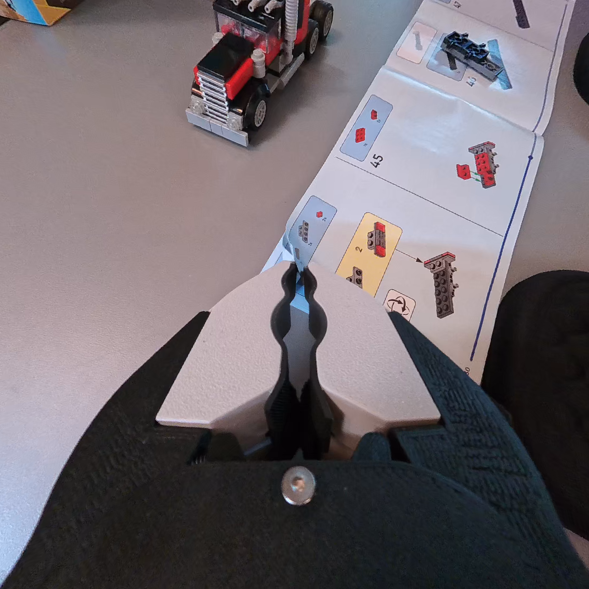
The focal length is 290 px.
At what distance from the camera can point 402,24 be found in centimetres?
22.8

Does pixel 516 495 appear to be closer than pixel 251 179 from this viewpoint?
Yes

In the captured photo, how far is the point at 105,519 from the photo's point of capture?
0.047 meters

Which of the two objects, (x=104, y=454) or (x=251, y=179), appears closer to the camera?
(x=104, y=454)

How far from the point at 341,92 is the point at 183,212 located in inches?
5.57

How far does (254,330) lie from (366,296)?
0.135 feet

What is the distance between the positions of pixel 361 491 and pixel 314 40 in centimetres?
26.1

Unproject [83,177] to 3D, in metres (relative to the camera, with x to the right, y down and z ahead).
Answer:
(-0.118, -0.066, 0.164)

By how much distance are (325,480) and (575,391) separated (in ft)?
0.479

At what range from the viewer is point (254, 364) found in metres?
0.077

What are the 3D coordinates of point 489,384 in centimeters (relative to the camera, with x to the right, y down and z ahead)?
(9.6, 4.4, 14.0)

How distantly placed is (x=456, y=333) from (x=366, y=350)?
9.7 cm

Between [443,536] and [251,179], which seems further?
[251,179]

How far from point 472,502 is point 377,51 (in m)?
0.281

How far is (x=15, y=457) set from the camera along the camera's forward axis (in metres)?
0.122

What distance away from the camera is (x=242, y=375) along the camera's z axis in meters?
0.075

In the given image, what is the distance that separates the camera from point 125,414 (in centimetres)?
6.7

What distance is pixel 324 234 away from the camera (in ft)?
0.538

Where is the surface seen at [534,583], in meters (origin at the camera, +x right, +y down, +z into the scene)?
(0.033, 0.039, 0.040)

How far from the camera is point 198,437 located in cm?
6.2

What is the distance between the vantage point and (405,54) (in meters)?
0.216
